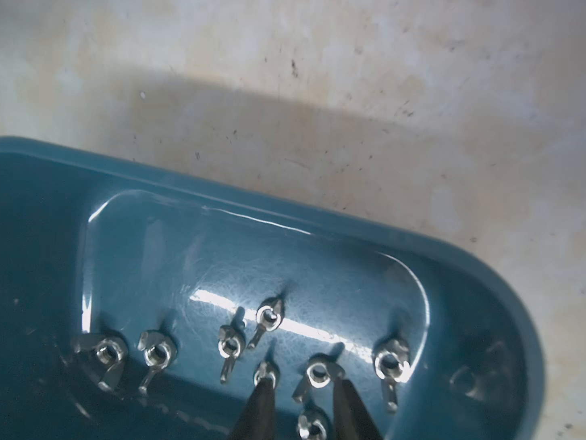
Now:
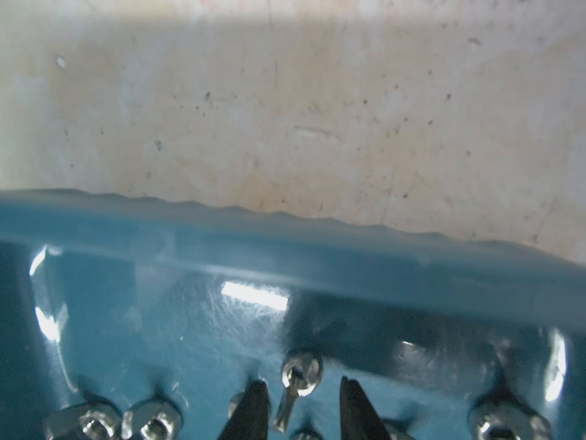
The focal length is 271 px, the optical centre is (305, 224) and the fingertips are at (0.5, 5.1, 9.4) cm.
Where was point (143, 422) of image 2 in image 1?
[151, 346]
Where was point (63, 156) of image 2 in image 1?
[128, 151]
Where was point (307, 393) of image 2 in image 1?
[272, 329]
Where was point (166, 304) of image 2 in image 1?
[181, 260]
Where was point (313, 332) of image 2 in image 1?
[282, 284]
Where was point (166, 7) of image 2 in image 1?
[218, 78]
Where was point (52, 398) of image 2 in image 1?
[78, 326]
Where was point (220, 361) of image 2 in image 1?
[214, 306]
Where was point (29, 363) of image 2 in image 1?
[68, 295]
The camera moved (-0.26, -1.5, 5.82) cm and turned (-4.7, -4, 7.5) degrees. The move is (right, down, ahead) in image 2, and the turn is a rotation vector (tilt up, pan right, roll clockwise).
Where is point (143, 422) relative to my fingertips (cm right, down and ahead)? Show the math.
Match in image 1: (151, 346)
Lens distortion: small
Corrected for the turn = (151, 346) rotated by (4.7, 4, -7.5) degrees = (194, 333)
Shift in y = 333 - 422 = -89 px
Pixels from centre = 333 - 224 = 109 px
Depth = (focal length * move down - pixels from centre * move ahead) / shift = (271 * (-1.5) - 109 * 5.82) / (-89) = (-406.5 - 634.38) / (-89) = -1040.88 / (-89) = 11.7 cm
Right of the camera: about -7.0 cm
Down from the camera: about 7.9 cm
Offset = (right, down, depth) - fingertips = (-7.0, 7.9, 11.7) - (0.5, 5.1, 9.4) = (-7.5, 2.8, 2.3) cm
Would closing now pinch that exact spot? no
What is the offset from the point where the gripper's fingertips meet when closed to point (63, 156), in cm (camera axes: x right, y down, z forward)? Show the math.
Match in image 1: (128, 151)
Lens distortion: small
Corrected for the turn = (128, 151) rotated by (4.7, 4, -7.5) degrees = (141, 153)
Shift in x = 141 - 63 = 78 px
Pixels from centre = 141 - 305 = -164 px
Depth = (focal length * move right - pixels from centre * move ahead) / shift = (271 * (-0.26) - (-164) * 5.82) / 78 = (-70.46 - (-954.48)) / 78 = 884.02 / 78 = 11.3 cm
Right of the camera = (x - centre x) * depth / focal length = (63 - 305) * 11.3 / 271 = -10.1 cm
Down from the camera = (y - centre y) * depth / focal length = (156 - 224) * 11.3 / 271 = -2.8 cm
Offset = (right, down, depth) - fingertips = (-10.1, -2.8, 11.3) - (0.5, 5.1, 9.4) = (-10.6, -7.9, 1.9) cm
Would closing now pinch that exact spot? no
